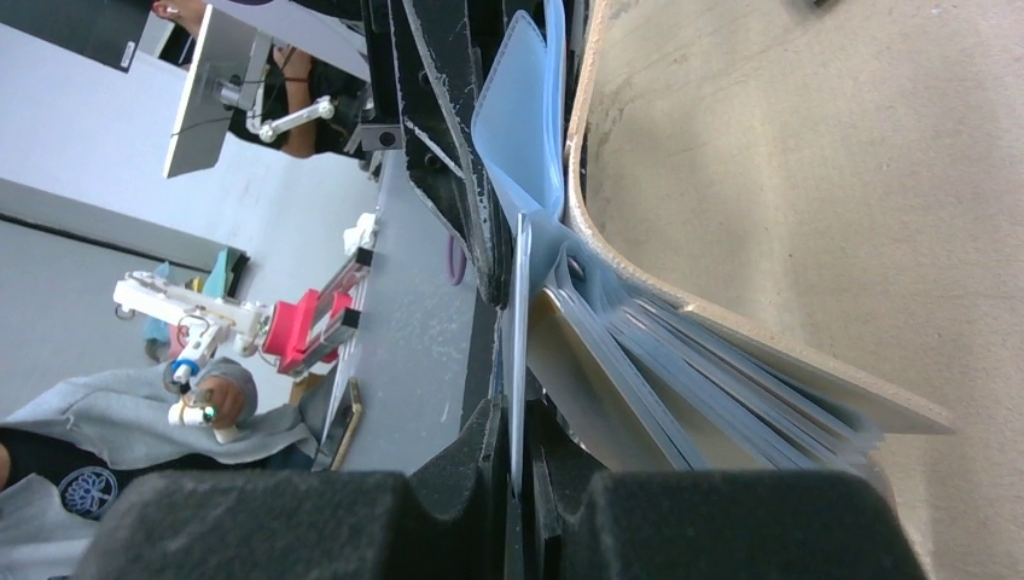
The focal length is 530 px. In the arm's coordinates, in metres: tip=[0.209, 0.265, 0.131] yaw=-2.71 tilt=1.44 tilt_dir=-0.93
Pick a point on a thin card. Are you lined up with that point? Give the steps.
Thin card: at (519, 303)
Spot straight below the gripper: (772, 482)
Error right in the picture ≈ 0.035 m, after correcting for the viewing angle (in raw pixels, the point is left of the landing spot)
Error up in the picture ≈ 0.012 m
Picture right, in the arm's axes = (cos(yaw), sin(yaw)) = (cos(-2.71), sin(-2.71)) = (-0.908, -0.418)
Picture up, in the arm's axes = (-sin(yaw), cos(yaw)) = (0.418, -0.908)
Move = error right × picture right + error up × picture up = 0.035 × (-0.908, -0.418) + 0.012 × (0.418, -0.908) = (-0.027, -0.026) m
New position = tip + move = (0.209, 0.265) + (-0.027, -0.026) = (0.182, 0.239) m
Distance to move = √((-0.027)² + (-0.026)²) = 0.037 m
Lined up (within 0.02 m)? 0.037 ≥ 0.02, so no
